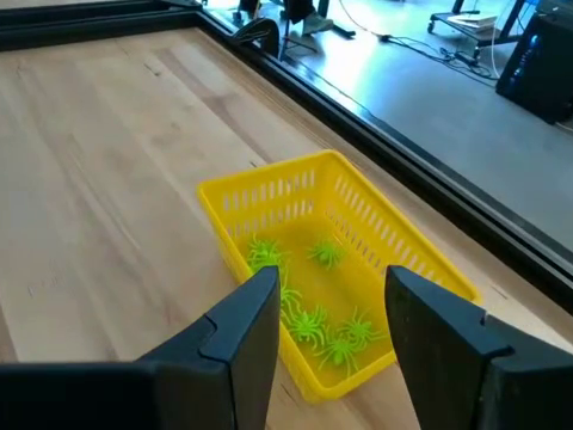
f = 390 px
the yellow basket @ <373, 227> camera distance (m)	0.272
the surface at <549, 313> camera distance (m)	0.280
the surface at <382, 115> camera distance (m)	2.250
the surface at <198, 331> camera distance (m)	0.068
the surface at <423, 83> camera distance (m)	2.619
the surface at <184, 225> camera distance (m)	0.303
